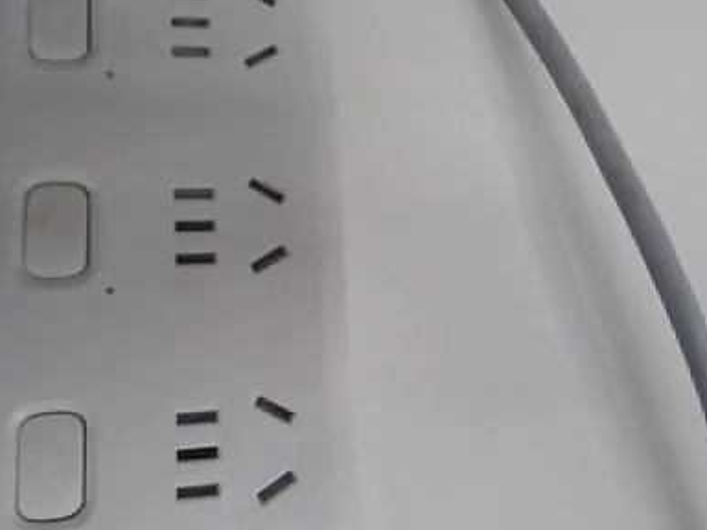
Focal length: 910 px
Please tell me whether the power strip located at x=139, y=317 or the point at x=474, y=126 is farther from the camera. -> The point at x=474, y=126
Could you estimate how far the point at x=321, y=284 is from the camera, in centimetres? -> About 18.0 cm
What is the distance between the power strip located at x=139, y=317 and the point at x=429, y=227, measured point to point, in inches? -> About 3.0 in
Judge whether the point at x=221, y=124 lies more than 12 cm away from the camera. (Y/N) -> Y
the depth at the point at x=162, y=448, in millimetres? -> About 168 mm
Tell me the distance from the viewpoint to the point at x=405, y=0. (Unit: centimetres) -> About 22.4 cm
